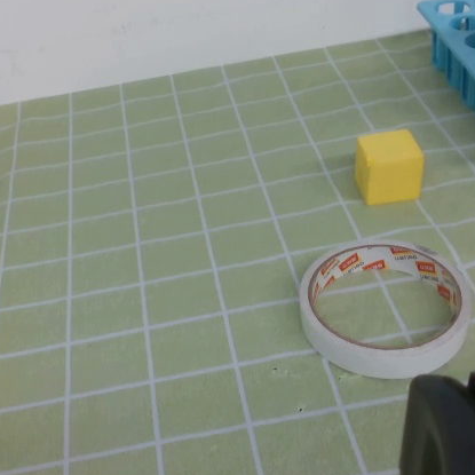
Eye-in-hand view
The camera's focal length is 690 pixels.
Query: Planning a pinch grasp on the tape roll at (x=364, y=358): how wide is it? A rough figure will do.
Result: 4 inches
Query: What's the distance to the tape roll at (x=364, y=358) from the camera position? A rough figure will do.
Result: 15 inches
